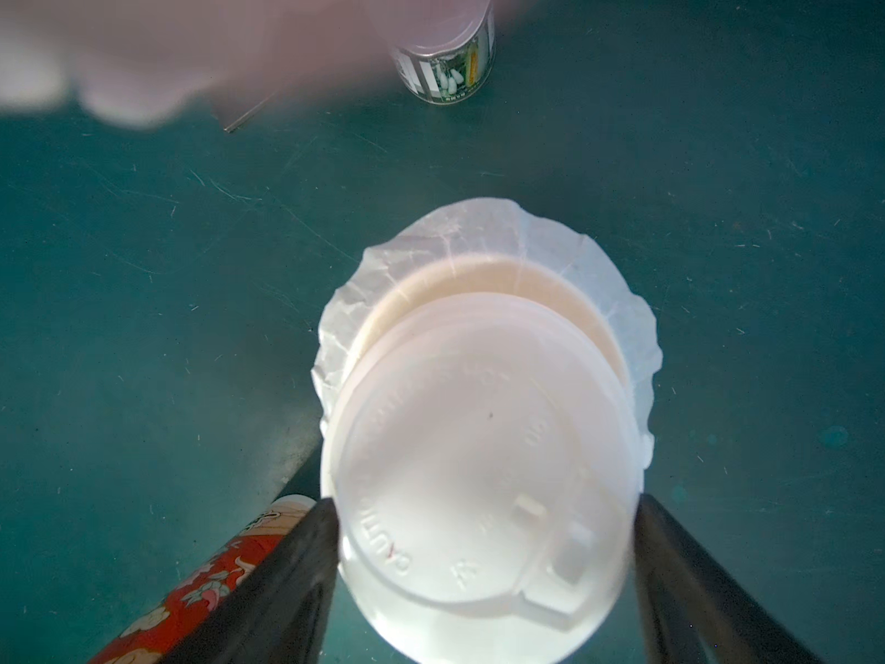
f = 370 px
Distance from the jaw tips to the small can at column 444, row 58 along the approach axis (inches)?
8.0in.
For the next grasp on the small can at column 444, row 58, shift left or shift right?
Left.
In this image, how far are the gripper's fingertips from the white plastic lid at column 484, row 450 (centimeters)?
2.3cm.
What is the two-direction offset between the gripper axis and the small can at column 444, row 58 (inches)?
0.8in to the left, 4.7in up.
